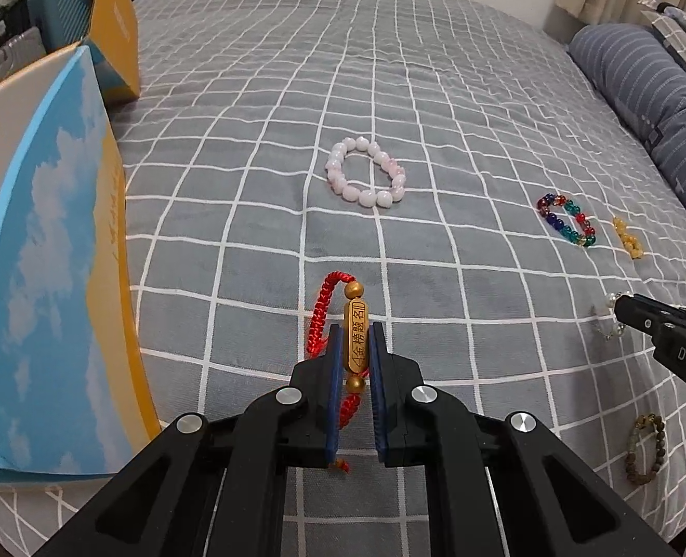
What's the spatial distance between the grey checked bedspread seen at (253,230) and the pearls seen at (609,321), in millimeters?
280
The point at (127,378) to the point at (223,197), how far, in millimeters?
137
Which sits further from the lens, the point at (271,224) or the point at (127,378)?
point at (271,224)
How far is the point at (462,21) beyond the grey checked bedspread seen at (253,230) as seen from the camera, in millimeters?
414
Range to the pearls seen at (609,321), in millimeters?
191
